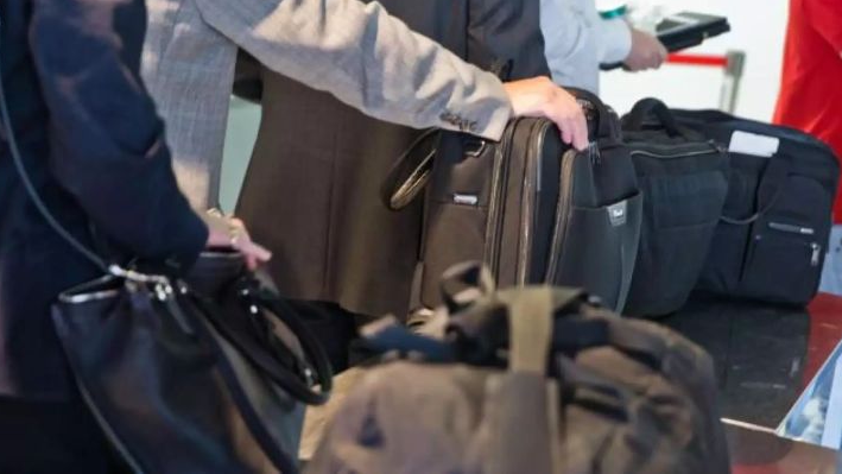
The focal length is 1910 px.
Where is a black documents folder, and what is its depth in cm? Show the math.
Position in the image: (685, 31)
Opposite edges: (601, 65), (726, 18)
Apparent size = √((726 - 601)² + (65 - 18)²) = 134 px
Real size ≈ 30.1 cm
Depth = focal length · real size / apparent size = 1910 · 30.1 / 134 = 429.0 cm
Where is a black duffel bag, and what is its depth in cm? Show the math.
Position in the image: (672, 206)
Opposite edges: (670, 111), (670, 313)
Apparent size = 313 - 111 = 202 px
Real size ≈ 37.2 cm
Depth = focal length · real size / apparent size = 1910 · 37.2 / 202 = 351.7 cm
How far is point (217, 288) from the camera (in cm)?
261.9
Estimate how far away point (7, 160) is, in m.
2.500
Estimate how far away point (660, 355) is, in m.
2.310
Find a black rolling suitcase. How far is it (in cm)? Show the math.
Position in the image: (527, 206)
Opposite edges: (387, 196), (639, 213)
Apparent size = √((639 - 387)² + (213 - 196)²) = 253 px
Real size ≈ 40.4 cm
Depth = focal length · real size / apparent size = 1910 · 40.4 / 253 = 305.0 cm
